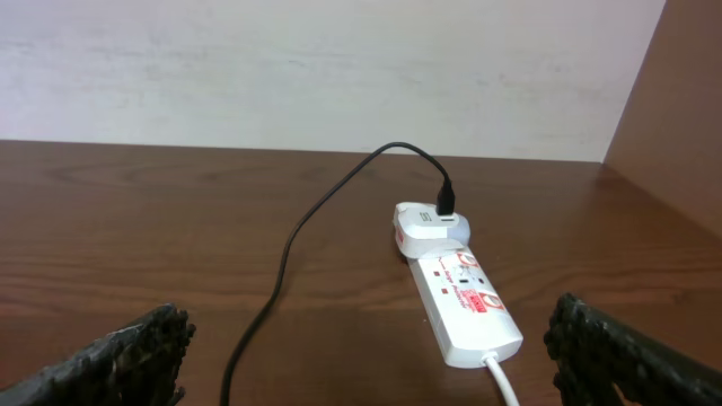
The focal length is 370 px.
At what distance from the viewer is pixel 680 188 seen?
21.68 inches

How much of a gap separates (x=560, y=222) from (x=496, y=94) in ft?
0.796

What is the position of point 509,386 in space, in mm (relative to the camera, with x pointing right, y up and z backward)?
(106, -130, -254)

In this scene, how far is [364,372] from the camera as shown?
0.273 metres

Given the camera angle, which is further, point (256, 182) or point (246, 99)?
point (246, 99)

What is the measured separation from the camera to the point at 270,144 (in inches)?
23.74

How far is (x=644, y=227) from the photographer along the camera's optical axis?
0.498m

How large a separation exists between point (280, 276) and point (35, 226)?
276 millimetres

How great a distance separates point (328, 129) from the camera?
60.3 cm

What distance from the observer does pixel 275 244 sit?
15.61 inches

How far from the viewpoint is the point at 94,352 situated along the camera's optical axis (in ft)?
0.231

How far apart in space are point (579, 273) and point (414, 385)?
247 millimetres

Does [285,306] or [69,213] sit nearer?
[285,306]

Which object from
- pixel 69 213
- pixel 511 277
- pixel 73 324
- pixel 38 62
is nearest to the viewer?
pixel 73 324

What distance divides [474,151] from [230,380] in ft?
1.792

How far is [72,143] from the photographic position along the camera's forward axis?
22.10 inches

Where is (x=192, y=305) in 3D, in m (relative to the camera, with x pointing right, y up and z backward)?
(-0.142, -0.089, -0.314)

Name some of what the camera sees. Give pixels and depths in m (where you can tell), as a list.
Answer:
- socket [465, 299]: 0.310 m
- white adapter [429, 226]: 0.350 m
- charger cable [280, 274]
